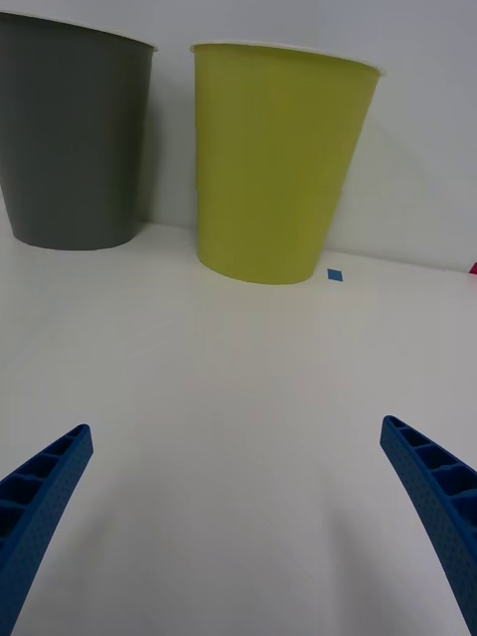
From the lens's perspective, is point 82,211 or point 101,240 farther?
point 101,240

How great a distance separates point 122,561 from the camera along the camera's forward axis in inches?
6.66

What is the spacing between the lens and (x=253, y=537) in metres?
0.186

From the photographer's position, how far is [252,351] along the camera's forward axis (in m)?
0.329

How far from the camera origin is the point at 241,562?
17.5 cm

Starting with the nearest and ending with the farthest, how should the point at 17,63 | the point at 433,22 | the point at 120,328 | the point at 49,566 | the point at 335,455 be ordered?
the point at 49,566 < the point at 335,455 < the point at 120,328 < the point at 17,63 < the point at 433,22

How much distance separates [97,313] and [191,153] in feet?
1.068

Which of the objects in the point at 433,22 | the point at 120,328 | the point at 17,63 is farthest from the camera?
the point at 433,22

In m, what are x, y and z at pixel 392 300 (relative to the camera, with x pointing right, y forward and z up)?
(0.185, 0.464, 0.022)

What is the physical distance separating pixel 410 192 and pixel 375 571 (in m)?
0.518

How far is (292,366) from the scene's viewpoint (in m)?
0.317

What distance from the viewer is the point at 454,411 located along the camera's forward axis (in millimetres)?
291

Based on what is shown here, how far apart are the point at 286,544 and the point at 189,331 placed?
199mm

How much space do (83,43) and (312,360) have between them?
37.4 cm

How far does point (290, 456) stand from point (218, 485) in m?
0.049

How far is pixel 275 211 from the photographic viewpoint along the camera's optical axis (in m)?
0.415

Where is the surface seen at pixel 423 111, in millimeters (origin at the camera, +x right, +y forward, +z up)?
(245, 506, 272)

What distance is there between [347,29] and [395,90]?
0.095 m

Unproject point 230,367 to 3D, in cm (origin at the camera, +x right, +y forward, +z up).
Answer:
(-0.6, 30.6, -3.8)

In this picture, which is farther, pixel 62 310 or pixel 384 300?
pixel 384 300

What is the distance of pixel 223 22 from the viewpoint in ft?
1.587

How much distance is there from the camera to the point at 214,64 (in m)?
0.363
